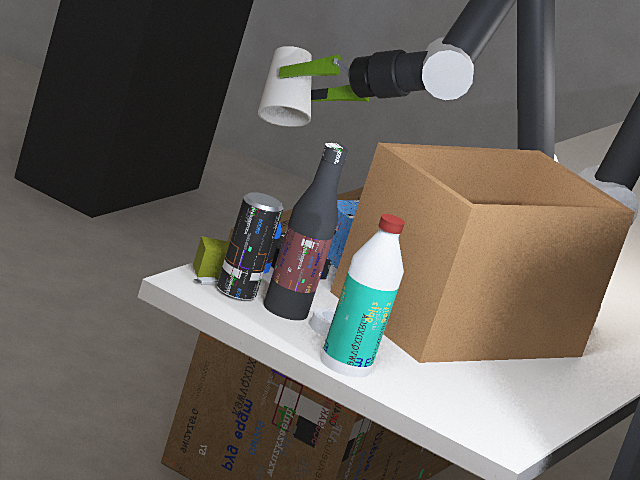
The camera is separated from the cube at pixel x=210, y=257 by 2.81m.
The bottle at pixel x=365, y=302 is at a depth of 2.63m.
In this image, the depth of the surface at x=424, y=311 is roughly 2.77m.
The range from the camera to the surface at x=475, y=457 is 2.58m.
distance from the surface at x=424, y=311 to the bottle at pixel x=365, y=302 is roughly 0.16m
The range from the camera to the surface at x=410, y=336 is 2.79m.
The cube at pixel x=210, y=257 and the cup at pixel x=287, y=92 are 0.45m apart.
